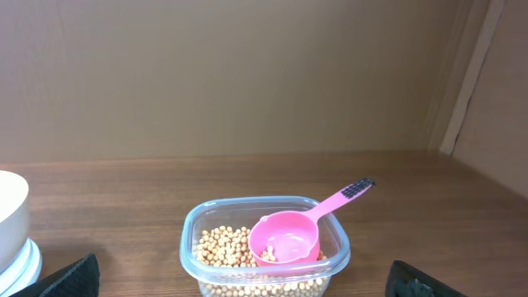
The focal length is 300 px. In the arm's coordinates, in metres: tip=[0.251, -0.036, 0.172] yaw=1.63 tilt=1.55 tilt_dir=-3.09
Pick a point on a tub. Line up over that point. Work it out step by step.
Tub: at (228, 296)
Where the gripper would land: below the image
Offset right in the image ≈ -0.012 m
Offset up in the image ≈ 0.118 m
Image right, in the arm's axes = (cos(yaw), sin(yaw)) = (cos(1.63), sin(1.63)) = (-0.059, 0.998)
Image up, in the arm's axes = (-sin(yaw), cos(yaw)) = (-0.998, -0.059)
Move = offset right × image right + offset up × image up = -0.012 × (-0.059, 0.998) + 0.118 × (-0.998, -0.059) = (-0.117, -0.019) m
Target = tip + move = (0.251, -0.036) + (-0.117, -0.019) = (0.134, -0.055) m
Distance to move = √((-0.117)² + (-0.019)²) = 0.119 m
Lined up to begin with (within 0.02 m)? 0.119 ≥ 0.02, so no
